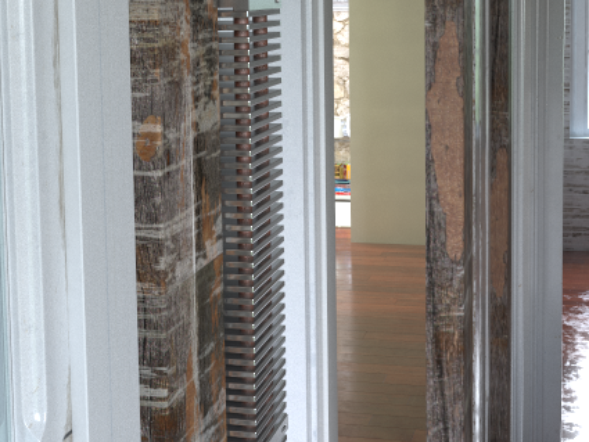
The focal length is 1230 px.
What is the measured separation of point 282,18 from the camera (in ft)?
8.03

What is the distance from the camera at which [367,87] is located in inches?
350

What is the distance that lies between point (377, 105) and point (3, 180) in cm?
826

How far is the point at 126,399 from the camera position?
863 mm

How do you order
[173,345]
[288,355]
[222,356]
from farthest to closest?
1. [288,355]
2. [222,356]
3. [173,345]

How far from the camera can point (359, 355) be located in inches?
252

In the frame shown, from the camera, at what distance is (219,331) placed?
104cm

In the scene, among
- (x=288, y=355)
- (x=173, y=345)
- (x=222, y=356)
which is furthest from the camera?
(x=288, y=355)

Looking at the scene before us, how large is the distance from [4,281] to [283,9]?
5.84ft

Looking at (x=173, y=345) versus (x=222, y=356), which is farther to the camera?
(x=222, y=356)

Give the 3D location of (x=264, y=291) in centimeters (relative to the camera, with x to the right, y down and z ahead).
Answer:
(-3, 6, 108)

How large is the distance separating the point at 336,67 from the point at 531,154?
6.26m

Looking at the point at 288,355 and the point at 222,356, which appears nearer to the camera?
the point at 222,356

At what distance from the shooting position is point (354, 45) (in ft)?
29.1

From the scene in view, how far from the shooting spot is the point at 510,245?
11.8 feet

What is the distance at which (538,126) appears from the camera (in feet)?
16.2

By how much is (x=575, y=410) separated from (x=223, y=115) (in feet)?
15.8

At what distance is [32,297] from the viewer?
746 mm

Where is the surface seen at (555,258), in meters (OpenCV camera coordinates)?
(1.06, 0.15, 5.04)

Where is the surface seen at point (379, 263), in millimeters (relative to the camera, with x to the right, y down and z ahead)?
(574, 287, 8437)

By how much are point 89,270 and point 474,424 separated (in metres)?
2.34

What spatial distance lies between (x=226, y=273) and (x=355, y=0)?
7936 mm
